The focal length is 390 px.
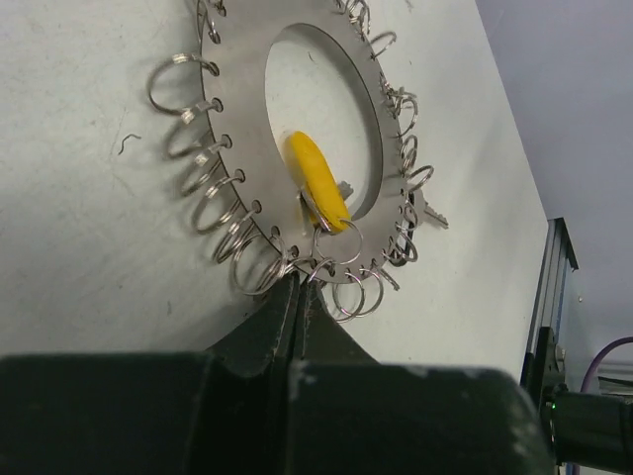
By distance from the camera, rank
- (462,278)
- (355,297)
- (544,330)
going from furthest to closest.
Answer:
1. (544,330)
2. (462,278)
3. (355,297)

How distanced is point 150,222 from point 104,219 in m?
0.013

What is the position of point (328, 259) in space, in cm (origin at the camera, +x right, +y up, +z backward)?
(0.6, -0.7, -15.6)

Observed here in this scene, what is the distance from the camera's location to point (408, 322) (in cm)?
22.0

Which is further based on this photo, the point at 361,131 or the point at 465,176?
the point at 465,176

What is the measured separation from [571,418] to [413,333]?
0.225 metres

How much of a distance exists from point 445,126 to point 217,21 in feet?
0.714

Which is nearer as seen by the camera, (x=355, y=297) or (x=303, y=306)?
(x=303, y=306)

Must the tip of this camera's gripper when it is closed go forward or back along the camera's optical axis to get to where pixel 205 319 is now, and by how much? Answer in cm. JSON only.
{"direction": "back", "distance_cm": 2.3}

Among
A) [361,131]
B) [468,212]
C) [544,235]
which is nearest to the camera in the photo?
[361,131]

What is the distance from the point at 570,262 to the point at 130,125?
0.643 metres

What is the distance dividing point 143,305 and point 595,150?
561 millimetres

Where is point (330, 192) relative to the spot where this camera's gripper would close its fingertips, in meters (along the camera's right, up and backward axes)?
(0.012, 0.037, -0.009)

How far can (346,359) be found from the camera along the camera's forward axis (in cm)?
7.6

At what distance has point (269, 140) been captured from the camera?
0.465 feet

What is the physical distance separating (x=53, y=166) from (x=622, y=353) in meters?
0.776

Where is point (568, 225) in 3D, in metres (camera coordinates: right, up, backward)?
(0.364, 0.024, -0.552)

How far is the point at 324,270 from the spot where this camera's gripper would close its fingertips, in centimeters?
1.2

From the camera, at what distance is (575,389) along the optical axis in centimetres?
49.5

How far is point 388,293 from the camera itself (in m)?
0.209

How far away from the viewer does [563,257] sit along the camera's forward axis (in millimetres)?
561

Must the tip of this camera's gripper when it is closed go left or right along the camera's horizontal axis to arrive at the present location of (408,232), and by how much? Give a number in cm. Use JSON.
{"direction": "right", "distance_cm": 6.0}

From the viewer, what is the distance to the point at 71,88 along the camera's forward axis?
0.107m

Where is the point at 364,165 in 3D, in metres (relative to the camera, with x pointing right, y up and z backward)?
(0.027, 0.041, -0.209)

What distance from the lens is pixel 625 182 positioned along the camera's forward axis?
48.5 cm

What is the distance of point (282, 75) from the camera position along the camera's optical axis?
171 millimetres

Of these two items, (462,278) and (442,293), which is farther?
(462,278)
